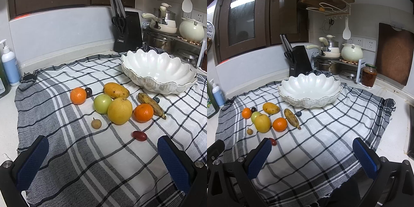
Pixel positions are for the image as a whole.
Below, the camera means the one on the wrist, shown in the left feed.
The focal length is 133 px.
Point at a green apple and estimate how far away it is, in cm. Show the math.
Location: (102, 104)
Endpoints: (97, 112), (106, 94)
Size in pixels = sqrt((106 - 97)**2 + (112 - 94)**2) = 20 px
True size ~ 4.9 cm
Depth = focal length * true size / size in pixels = 133 * 4.9 / 20 = 32.6 cm
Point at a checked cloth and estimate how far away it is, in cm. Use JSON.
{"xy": [104, 168], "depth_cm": 22.4}
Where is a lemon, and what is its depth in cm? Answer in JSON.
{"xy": [119, 110], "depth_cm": 27.7}
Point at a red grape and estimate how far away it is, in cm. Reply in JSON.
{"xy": [139, 135], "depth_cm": 26.7}
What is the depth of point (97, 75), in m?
0.485
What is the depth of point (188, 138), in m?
0.265
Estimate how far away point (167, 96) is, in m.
0.394
